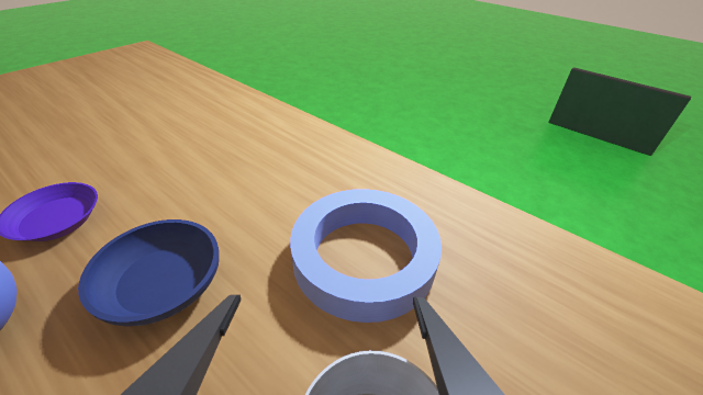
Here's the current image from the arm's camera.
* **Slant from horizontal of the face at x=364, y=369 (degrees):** 89°
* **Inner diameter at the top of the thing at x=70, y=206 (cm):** 7 cm
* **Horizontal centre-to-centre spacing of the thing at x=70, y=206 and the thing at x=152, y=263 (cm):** 13 cm
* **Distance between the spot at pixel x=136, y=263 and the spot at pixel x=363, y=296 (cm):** 17 cm
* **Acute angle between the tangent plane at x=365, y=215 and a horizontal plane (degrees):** 90°
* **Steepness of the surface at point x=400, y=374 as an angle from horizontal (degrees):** 89°
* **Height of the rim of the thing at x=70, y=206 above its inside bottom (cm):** 1 cm
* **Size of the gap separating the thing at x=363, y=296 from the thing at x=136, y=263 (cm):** 5 cm
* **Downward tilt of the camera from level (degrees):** 41°
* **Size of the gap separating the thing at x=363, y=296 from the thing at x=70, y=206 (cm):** 17 cm
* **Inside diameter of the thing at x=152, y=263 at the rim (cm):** 8 cm
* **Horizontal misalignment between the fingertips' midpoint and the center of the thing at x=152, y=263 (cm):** 13 cm
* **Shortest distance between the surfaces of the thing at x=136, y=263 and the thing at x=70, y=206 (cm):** 5 cm
